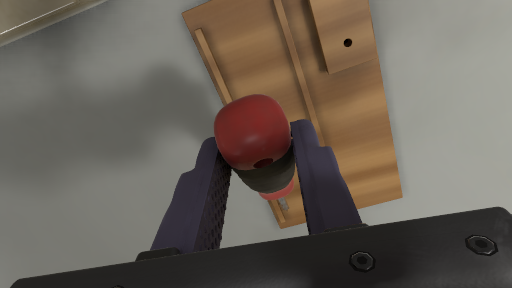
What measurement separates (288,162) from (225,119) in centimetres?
3.8

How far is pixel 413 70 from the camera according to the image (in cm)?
26.4

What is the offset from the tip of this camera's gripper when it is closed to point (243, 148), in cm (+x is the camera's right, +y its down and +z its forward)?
(-0.7, 0.1, -3.4)

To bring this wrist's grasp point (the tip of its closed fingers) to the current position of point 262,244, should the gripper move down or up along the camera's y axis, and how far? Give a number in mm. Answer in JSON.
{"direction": "down", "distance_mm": 21}

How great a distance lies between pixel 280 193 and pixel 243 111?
3.47 inches

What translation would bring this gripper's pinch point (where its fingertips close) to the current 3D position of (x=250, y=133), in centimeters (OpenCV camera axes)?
(-0.4, -0.5, -3.4)

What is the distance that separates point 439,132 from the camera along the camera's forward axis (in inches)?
11.57

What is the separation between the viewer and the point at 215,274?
0.061 m

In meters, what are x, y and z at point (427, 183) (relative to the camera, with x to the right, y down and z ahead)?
(0.184, 0.042, 0.325)

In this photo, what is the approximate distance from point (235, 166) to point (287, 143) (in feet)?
0.078

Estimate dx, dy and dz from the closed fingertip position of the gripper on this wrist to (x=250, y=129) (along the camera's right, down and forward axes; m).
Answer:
(-0.004, -0.007, -0.034)

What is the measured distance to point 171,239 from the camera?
91 mm

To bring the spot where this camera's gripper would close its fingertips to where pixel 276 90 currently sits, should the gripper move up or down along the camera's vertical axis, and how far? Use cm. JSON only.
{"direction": "up", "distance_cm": 4.8}

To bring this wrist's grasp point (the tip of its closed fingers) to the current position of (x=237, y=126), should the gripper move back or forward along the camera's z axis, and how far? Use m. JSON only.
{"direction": "back", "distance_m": 0.032}

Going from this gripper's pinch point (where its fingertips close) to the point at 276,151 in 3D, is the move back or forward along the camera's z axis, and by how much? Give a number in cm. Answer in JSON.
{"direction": "back", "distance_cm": 3.1}

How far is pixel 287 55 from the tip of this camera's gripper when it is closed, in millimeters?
128

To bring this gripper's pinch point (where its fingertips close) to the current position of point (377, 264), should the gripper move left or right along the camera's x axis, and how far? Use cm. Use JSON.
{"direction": "right", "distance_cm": 2.0}

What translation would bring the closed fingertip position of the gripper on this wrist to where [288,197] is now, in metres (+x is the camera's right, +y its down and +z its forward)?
(0.034, 0.058, 0.177)

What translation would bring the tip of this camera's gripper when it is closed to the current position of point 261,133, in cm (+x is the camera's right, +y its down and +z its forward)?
(0.0, -0.5, -3.4)

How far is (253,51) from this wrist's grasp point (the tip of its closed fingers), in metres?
0.127
